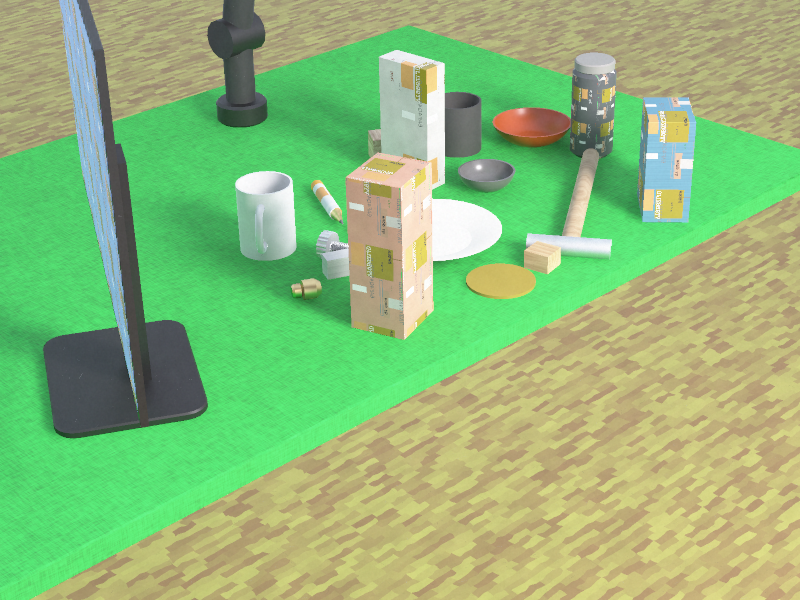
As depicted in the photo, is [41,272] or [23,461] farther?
[41,272]

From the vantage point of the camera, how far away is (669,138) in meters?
2.011

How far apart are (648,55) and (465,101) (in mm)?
3193

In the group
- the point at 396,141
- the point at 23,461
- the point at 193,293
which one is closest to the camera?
the point at 23,461

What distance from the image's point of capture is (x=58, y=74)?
5305 millimetres

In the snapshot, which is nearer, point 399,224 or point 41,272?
point 399,224

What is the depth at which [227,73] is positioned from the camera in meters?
2.384

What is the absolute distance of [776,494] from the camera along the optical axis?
120.12 inches

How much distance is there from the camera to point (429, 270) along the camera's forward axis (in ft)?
5.999

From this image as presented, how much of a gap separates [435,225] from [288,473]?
3.975ft

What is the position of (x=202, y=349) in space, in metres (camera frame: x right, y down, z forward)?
(-0.236, 0.059, 1.795)

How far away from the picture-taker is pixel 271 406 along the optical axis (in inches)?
66.20

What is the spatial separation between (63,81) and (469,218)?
3478 mm

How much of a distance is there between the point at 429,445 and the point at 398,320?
4.812 feet

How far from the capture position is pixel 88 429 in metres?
1.631

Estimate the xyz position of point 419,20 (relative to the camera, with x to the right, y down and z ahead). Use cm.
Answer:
(7.5, -107.1, 574.8)

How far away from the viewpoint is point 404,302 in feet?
5.844
